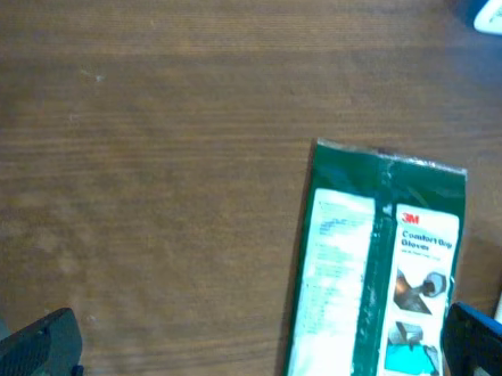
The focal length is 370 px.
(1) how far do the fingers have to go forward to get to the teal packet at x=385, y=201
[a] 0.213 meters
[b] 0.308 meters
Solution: [a] 0.213 meters
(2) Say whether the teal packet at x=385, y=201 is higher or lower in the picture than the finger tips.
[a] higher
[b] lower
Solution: [a] higher
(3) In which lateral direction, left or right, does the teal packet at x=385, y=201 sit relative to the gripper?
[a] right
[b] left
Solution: [a] right
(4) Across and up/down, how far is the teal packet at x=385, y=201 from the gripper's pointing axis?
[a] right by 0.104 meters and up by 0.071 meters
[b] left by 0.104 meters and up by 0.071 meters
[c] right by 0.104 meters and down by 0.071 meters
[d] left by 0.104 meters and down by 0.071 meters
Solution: [c] right by 0.104 meters and down by 0.071 meters
